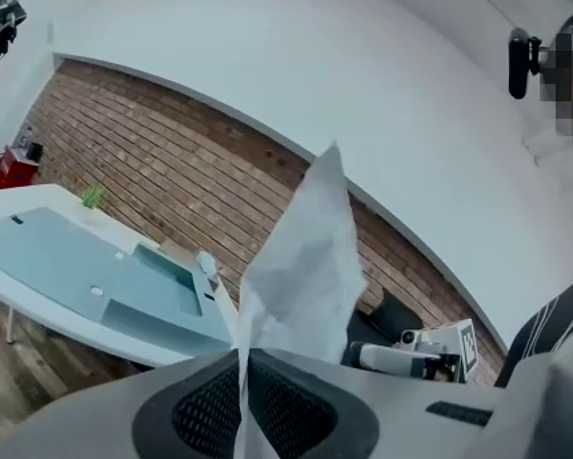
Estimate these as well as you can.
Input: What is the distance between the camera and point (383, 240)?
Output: 971 mm.
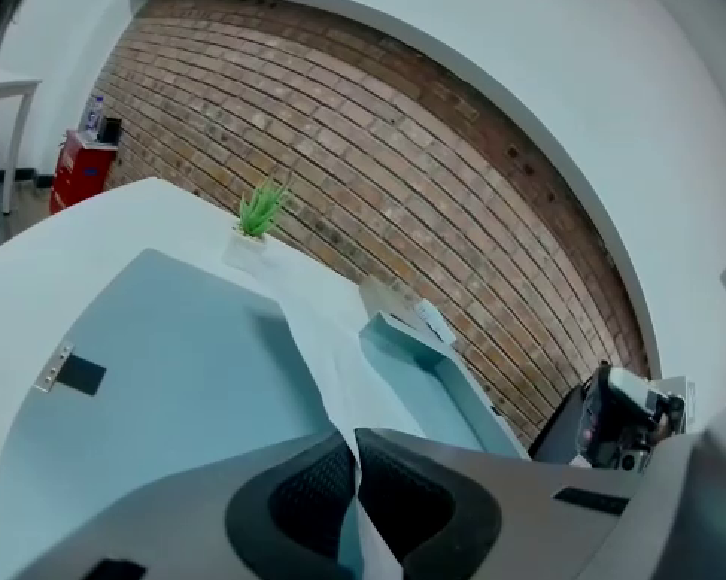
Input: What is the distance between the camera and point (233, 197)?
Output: 694 mm.
